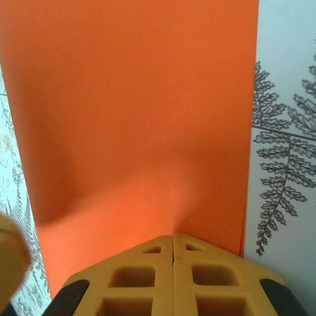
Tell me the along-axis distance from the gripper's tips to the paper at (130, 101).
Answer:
Measured along the approach axis, the fingertips are short of the paper at (130, 101) by 2.0 centimetres.
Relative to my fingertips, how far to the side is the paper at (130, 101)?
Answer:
Compared with the fingertips, the paper at (130, 101) sits off to the side by 1.5 centimetres to the left.
